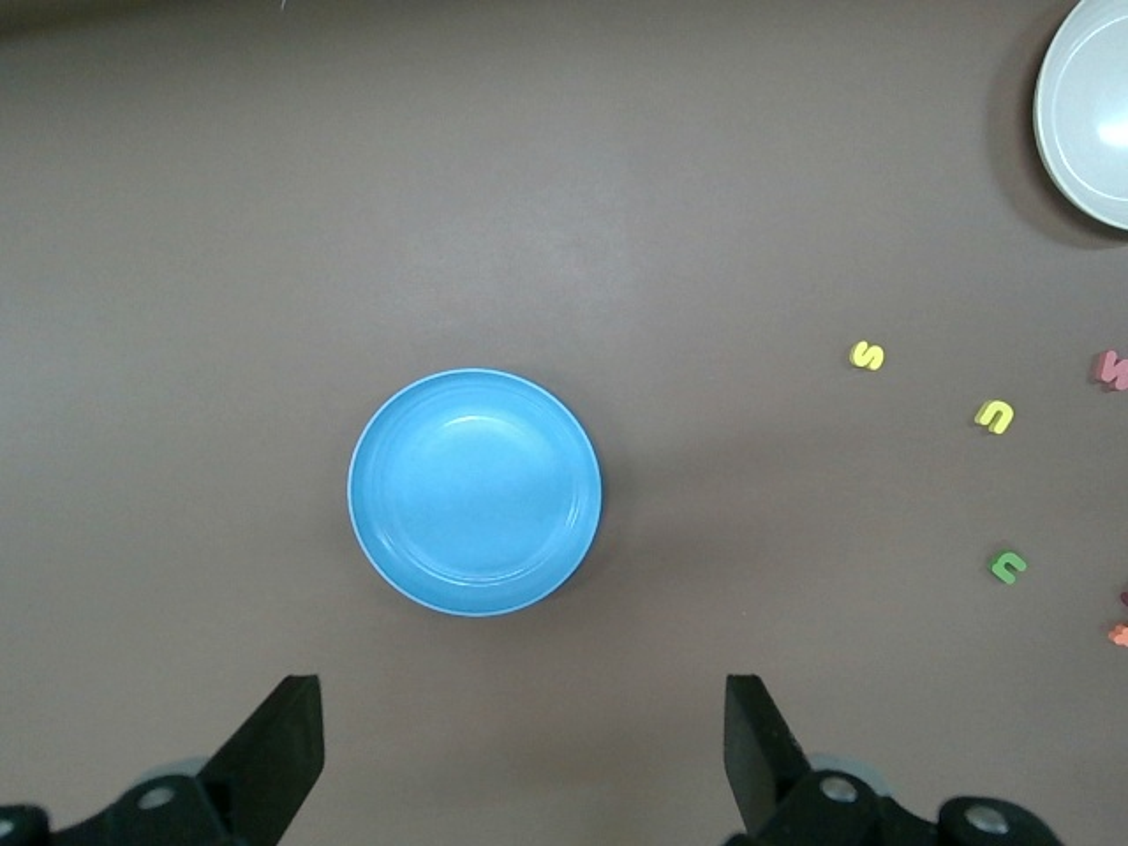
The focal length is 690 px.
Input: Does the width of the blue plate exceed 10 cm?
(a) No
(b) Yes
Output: b
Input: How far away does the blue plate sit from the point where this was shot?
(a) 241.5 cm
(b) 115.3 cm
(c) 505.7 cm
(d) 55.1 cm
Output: d
